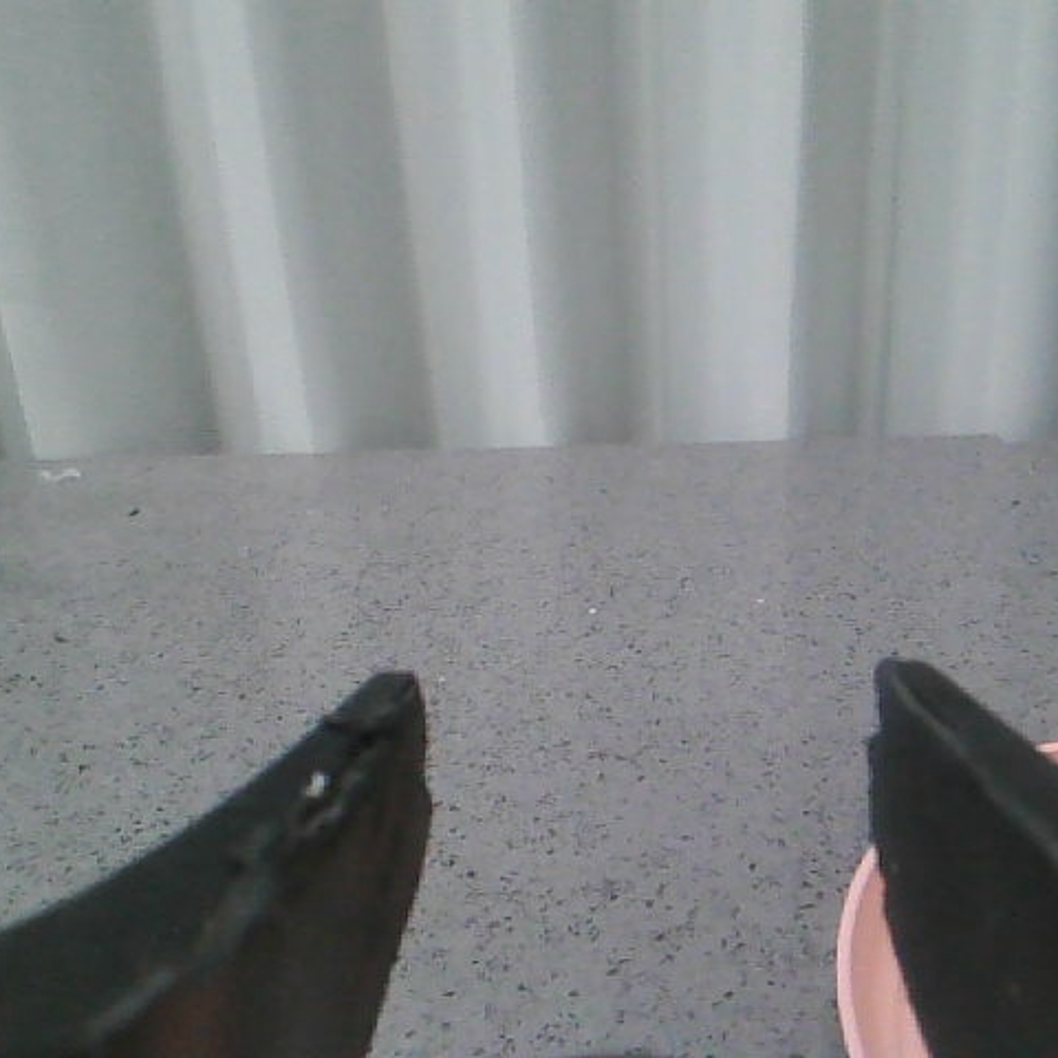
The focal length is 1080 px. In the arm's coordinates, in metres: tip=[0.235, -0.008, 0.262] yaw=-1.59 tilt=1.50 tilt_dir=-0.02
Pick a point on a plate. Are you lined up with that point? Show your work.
Plate: at (862, 970)
Where the gripper would land if lowered straight down: below the image
Gap right in the image: about 0.060 m
Gap up in the image: about 0.102 m
Image right, in the arm's axes = (cos(yaw), sin(yaw)) = (cos(-1.59), sin(-1.59)) = (-0.019, -1.000)
Image up, in the arm's axes = (-sin(yaw), cos(yaw)) = (1.000, -0.019)
Move = gap right * image right + gap up * image up = 0.060 * (-0.019, -1.000) + 0.102 * (1.000, -0.019) = (0.101, -0.062) m
Goal = tip + move = (0.235, -0.008) + (0.101, -0.062) = (0.336, -0.070) m
Length of the move = sqrt(0.101^2 + (-0.062)^2) = 0.119 m
Lined up (within 0.02 m)? 0.119 >= 0.02, so no
